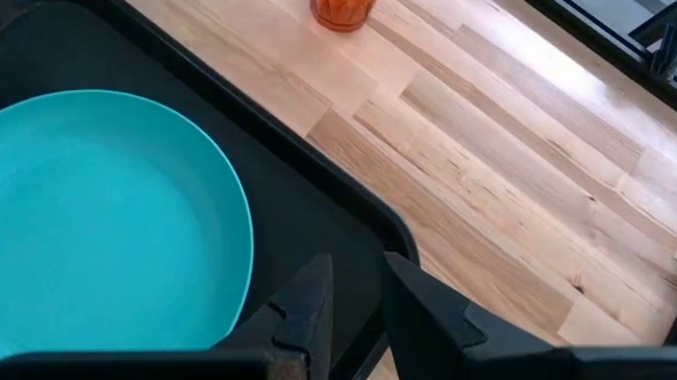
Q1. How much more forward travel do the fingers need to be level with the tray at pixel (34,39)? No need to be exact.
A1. approximately 281 mm

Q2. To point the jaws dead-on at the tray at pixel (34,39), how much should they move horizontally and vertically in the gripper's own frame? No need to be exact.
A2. left 271 mm, up 70 mm

